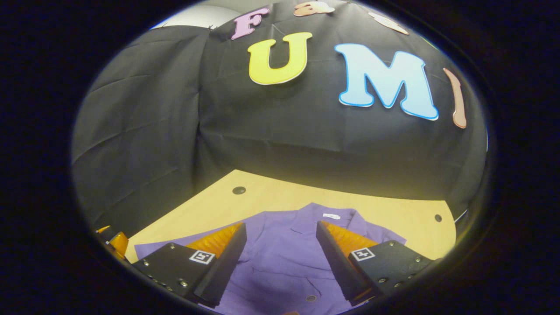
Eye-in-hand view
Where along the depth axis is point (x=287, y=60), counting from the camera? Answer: 42.0 centimetres
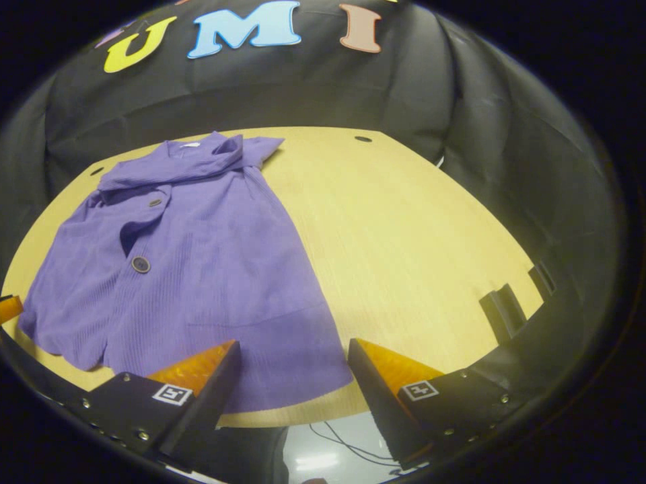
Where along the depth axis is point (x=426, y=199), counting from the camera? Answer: 35.1 centimetres
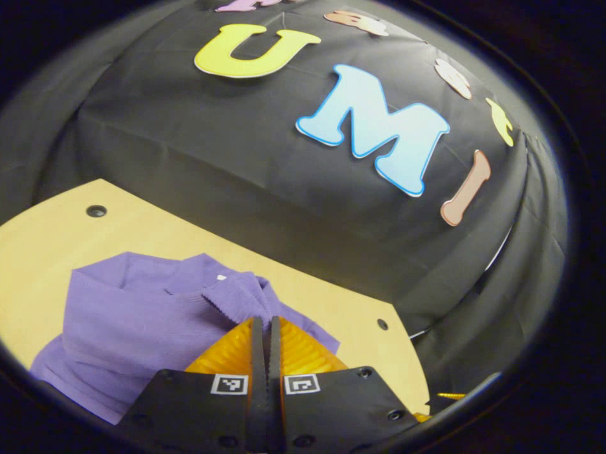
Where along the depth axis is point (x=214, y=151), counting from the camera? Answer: 46.0 centimetres
